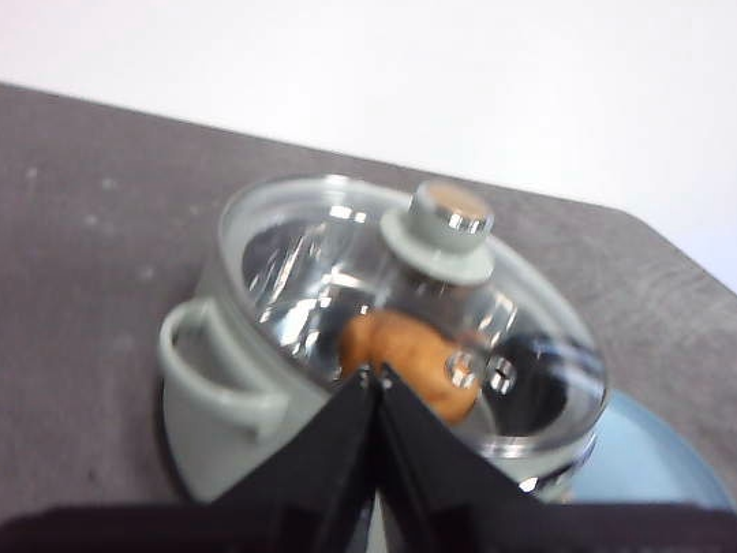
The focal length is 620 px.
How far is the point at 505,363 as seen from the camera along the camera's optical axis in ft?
1.404

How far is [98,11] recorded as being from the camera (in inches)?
27.50

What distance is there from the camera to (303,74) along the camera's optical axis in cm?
83.2

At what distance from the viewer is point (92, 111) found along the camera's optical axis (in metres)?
0.718

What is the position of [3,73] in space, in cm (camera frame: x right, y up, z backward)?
(-41.2, 23.0, -70.0)

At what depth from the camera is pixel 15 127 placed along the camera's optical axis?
0.625m

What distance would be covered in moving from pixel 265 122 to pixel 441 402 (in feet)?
1.972

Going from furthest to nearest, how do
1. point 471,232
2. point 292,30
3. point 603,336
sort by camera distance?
point 292,30 → point 603,336 → point 471,232

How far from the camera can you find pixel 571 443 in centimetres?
31.3

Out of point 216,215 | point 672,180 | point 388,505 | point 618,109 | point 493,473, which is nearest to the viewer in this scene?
point 493,473

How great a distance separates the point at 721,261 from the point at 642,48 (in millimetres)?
704

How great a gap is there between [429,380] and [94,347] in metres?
0.229

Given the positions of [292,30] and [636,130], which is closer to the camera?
[292,30]

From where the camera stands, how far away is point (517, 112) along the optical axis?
0.998 m

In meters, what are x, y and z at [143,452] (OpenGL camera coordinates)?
(-0.133, -0.104, -0.372)

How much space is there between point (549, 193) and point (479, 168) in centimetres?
17.1

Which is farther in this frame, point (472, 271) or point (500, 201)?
point (500, 201)

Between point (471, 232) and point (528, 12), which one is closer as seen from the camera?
point (471, 232)

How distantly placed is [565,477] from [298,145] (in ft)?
2.157

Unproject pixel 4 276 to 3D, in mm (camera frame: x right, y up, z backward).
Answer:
(-260, 0, -448)

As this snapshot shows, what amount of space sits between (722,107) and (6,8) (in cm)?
115.5

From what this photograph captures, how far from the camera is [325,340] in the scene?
429 millimetres

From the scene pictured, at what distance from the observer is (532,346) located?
416 millimetres
